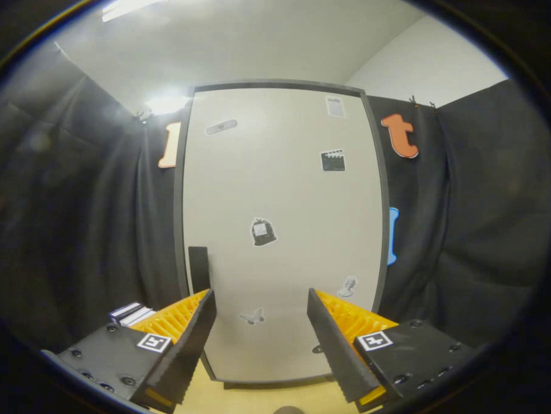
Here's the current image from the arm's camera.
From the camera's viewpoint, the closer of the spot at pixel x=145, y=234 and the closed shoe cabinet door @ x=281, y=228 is the closed shoe cabinet door @ x=281, y=228.
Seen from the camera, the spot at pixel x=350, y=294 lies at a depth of 27.9 cm.
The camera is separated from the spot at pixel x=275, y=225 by 27.6 cm.
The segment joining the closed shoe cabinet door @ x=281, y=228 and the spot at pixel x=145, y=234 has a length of 84.3 cm.
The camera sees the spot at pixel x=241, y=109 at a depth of 28.5 cm.
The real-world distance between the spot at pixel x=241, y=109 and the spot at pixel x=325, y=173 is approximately 17.6 cm.
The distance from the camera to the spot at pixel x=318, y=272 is 27.6 cm.
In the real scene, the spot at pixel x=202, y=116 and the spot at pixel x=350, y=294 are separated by 40.8 cm, point to point.
